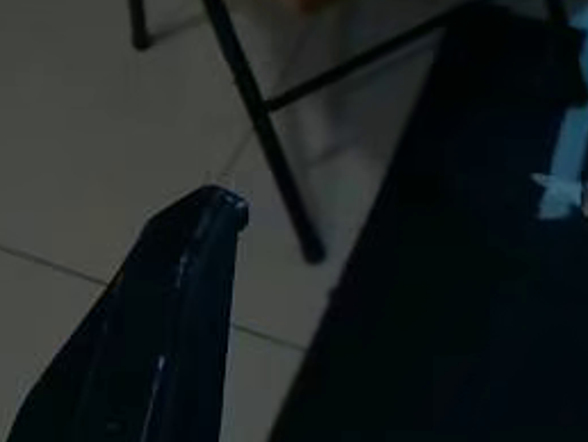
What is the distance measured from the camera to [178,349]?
0.080 metres

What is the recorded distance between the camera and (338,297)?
3.108 ft

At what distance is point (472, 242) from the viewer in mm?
967

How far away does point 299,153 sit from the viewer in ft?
3.496

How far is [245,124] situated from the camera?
1.101m

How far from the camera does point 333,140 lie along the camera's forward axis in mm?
1073

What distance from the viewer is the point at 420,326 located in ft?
3.013

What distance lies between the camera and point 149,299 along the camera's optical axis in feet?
0.271

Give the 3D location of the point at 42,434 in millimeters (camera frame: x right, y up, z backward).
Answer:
(-20, -16, -77)

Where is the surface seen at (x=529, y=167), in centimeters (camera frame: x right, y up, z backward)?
(26.2, 5.9, -102.1)

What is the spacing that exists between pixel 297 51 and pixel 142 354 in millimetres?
1116

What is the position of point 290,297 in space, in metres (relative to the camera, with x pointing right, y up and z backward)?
(-0.002, -0.075, -0.953)

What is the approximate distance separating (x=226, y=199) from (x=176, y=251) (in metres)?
0.016

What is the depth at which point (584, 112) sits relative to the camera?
106.6cm
